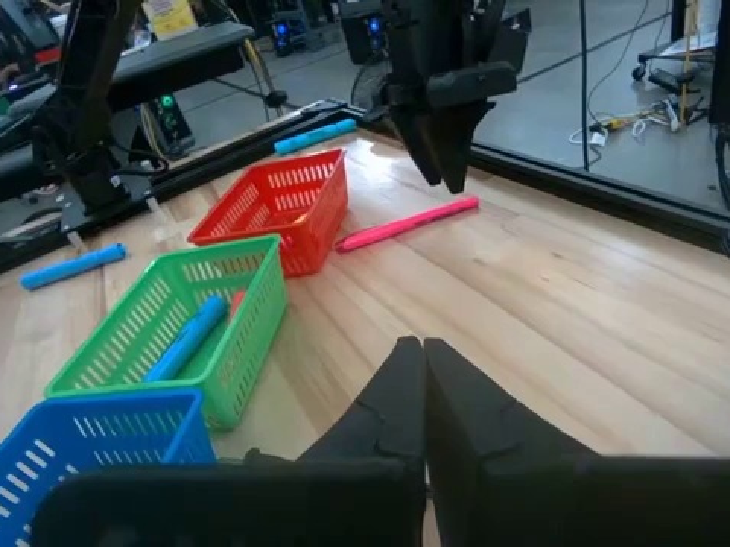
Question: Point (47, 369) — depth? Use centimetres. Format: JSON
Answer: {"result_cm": 42.3}

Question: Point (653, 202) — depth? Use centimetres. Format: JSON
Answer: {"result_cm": 36.1}

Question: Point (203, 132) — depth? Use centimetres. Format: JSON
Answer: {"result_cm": 389.9}

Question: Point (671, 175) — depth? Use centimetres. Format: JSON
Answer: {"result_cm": 196.5}

